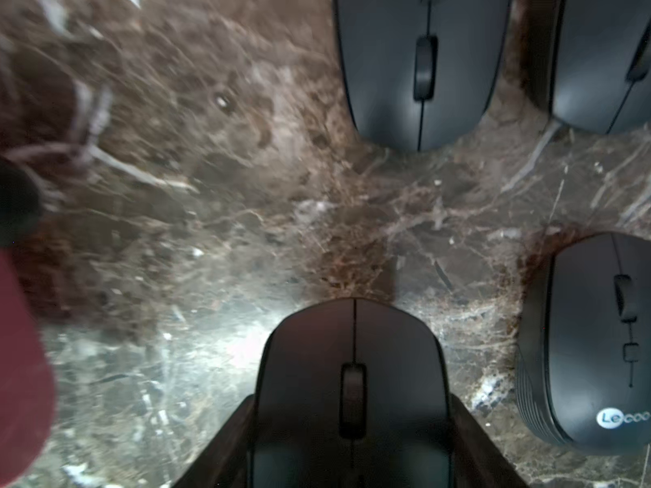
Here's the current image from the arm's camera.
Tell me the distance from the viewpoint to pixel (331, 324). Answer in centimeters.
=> Pixel (331, 324) has a depth from the camera of 7.9 centimeters.
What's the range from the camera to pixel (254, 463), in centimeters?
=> Pixel (254, 463) has a depth from the camera of 7.2 centimeters.
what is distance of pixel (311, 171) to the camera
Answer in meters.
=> Pixel (311, 171) appears at a camera distance of 0.121 meters.
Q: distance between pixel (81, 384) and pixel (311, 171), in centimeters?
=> The vector from pixel (81, 384) to pixel (311, 171) has a length of 15.9 centimeters.
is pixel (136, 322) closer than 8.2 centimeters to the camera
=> nope
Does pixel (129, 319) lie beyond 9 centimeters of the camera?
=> yep
